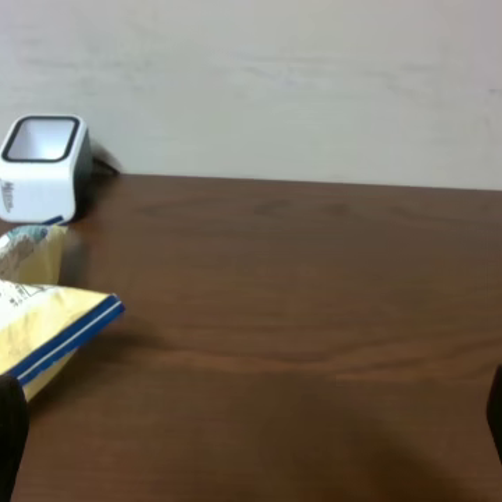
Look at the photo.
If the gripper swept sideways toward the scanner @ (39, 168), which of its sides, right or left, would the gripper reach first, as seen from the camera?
Right
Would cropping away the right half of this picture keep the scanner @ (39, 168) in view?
Yes
